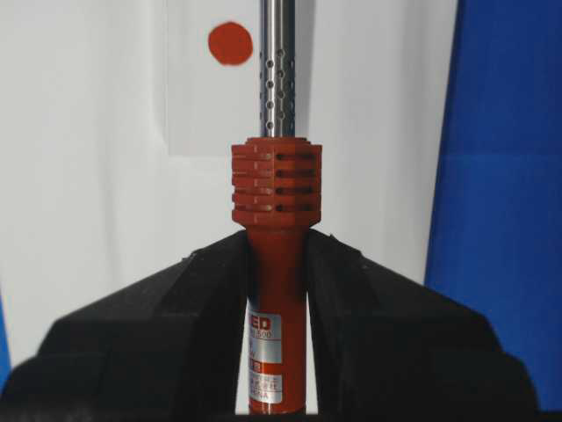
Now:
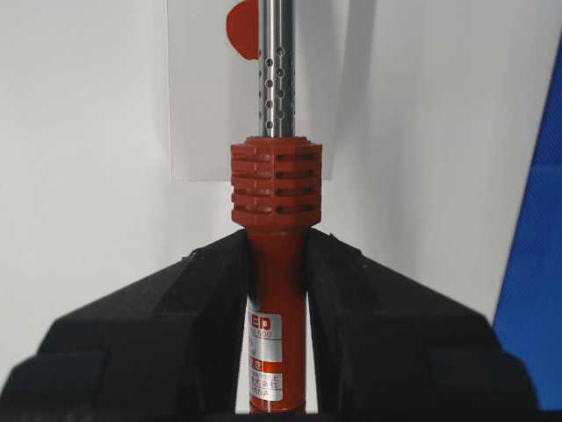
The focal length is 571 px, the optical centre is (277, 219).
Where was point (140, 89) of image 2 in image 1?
[145, 80]
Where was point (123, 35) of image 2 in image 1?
[133, 39]
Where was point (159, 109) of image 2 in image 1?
[159, 95]
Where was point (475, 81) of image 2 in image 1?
[396, 75]
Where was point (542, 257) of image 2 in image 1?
[460, 216]
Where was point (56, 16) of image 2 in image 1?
[85, 25]
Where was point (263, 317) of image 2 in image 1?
moved
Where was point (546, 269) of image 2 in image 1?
[465, 227]
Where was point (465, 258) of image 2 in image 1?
[399, 216]
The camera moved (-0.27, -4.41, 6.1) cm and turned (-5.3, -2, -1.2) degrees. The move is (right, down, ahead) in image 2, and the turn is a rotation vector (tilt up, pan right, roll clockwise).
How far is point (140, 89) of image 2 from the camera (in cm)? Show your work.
Same point in image 1: (145, 80)
Lens distortion: small
With the camera's turn undone = (145, 80) rotated by (5.3, 2, 1.2) degrees = (166, 21)
Parallax in y = 21 - 89 = -68 px
Pixels from centre = 21 - 219 = -198 px
Depth = (focal length * move down - pixels from centre * move ahead) / parallax = (571 * (-4.41) - (-198) * 6.1) / (-68) = (-2518.11 - (-1207.8)) / (-68) = -1310.31 / (-68) = 19.3 cm
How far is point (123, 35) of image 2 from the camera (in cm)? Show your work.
Same point in image 1: (133, 39)
Lens distortion: small
With the camera's turn undone = (133, 39) rotated by (5.3, 2, 1.2) degrees = (154, -22)
Parallax in y = -22 - 35 = -57 px
Pixels from centre = -22 - 219 = -241 px
Depth = (focal length * move down - pixels from centre * move ahead) / parallax = (571 * (-4.41) - (-241) * 6.1) / (-57) = (-2518.11 - (-1470.1)) / (-57) = -1048.01 / (-57) = 18.4 cm
